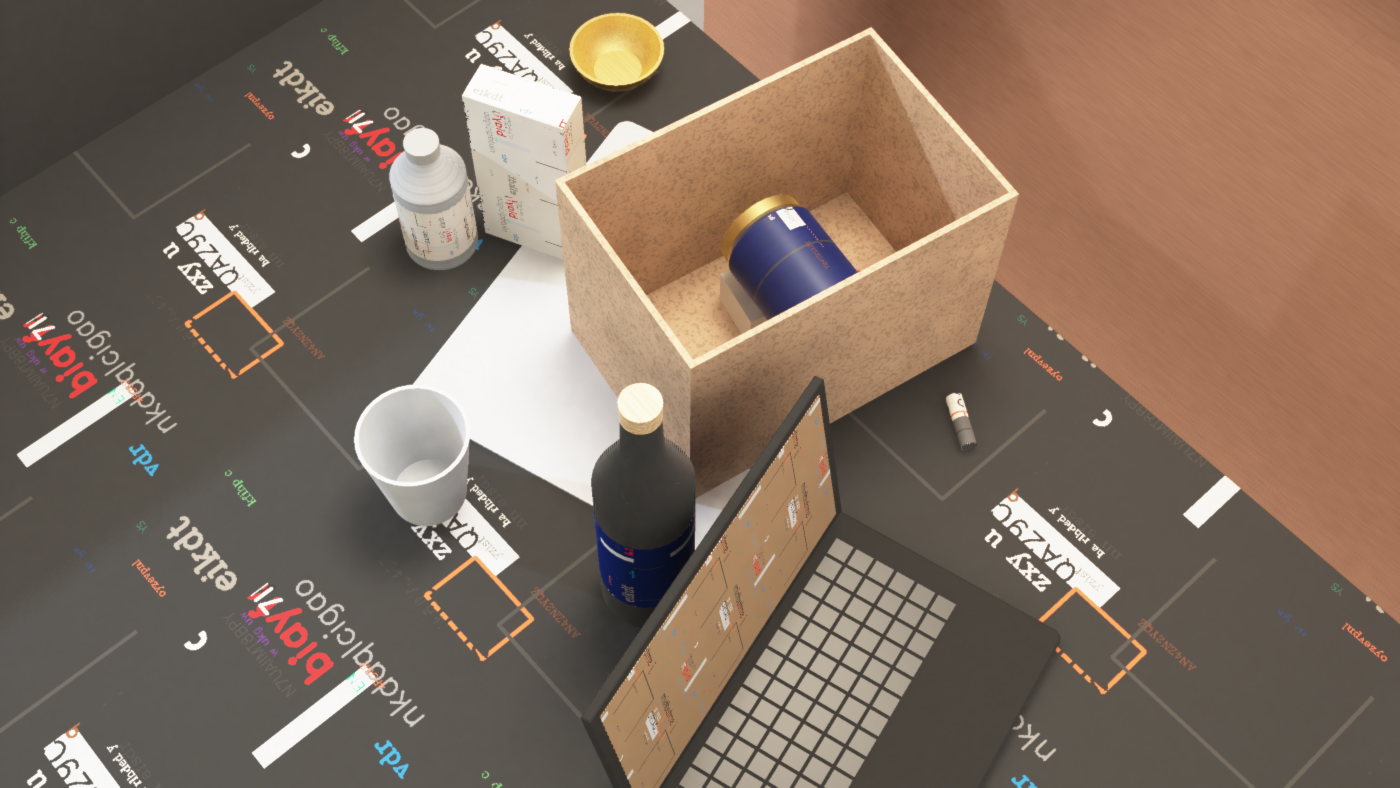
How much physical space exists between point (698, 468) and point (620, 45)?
1.646ft

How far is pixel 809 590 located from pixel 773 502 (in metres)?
0.140

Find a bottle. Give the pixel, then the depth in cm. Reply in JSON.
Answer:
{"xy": [642, 508], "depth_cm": 118.5}

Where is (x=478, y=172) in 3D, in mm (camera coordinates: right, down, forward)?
(-193, -193, 1467)

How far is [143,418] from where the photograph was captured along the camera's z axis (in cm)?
145.1

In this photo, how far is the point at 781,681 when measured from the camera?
4.351 feet

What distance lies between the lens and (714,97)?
1.635 metres

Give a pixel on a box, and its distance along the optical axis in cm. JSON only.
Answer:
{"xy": [522, 154], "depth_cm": 141.7}

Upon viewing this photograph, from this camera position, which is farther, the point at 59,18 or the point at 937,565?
the point at 59,18

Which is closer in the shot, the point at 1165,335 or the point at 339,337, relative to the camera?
the point at 339,337

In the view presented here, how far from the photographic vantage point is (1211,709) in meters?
1.331

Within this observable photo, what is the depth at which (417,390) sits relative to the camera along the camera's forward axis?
1.355 metres

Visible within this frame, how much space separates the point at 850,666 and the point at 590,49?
67.7 centimetres

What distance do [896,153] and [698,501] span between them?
34.4 centimetres

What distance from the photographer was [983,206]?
4.260 ft

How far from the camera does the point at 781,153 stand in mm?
1453

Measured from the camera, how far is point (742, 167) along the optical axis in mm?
1435

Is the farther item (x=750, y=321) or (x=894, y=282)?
(x=750, y=321)

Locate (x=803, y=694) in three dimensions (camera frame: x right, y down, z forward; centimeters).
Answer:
(8.1, 23.6, 132.1)
